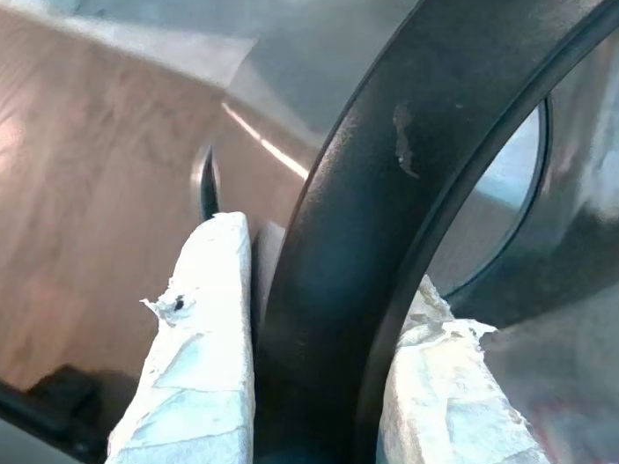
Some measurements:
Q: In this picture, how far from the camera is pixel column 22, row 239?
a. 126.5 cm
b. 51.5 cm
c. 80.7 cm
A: c.
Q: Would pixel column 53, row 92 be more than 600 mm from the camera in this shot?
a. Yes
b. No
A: a.
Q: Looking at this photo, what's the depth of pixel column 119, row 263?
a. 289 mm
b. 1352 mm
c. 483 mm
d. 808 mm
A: d.
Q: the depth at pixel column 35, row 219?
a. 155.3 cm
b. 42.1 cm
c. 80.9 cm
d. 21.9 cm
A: c.
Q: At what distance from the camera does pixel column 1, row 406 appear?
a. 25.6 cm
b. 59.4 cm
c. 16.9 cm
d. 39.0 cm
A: b.
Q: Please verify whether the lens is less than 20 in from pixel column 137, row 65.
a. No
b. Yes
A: a.
